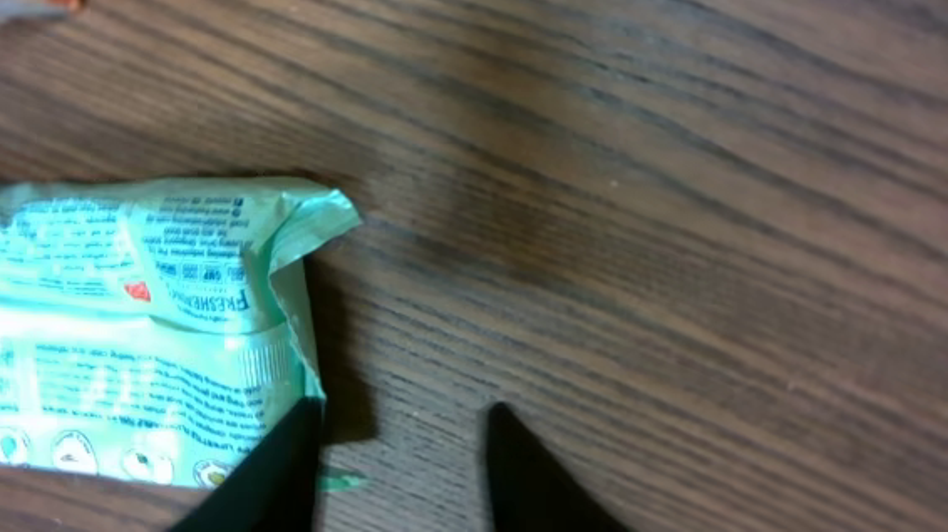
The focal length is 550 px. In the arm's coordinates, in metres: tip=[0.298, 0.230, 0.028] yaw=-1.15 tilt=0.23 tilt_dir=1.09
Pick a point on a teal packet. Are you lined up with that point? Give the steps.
Teal packet: pixel (101, 300)
Where the gripper would land: (429, 339)
Offset right in the image ~ -0.071 m
Offset up in the image ~ 0.012 m
Image right, in the arm's axes = (cos(yaw), sin(yaw)) = (cos(-1.15), sin(-1.15)) = (0.408, -0.913)
Image up, in the arm's axes = (-sin(yaw), cos(yaw)) = (0.913, 0.408)
Move = offset right * image right + offset up * image up = -0.071 * (0.408, -0.913) + 0.012 * (0.913, 0.408) = (-0.018, 0.070) m
Goal = tip + move = (0.298, 0.230) + (-0.018, 0.070) = (0.280, 0.300) m
Distance to move = sqrt((-0.018)**2 + 0.070**2) = 0.072 m
Lined up (within 0.02 m)? 0.072 >= 0.02, so no
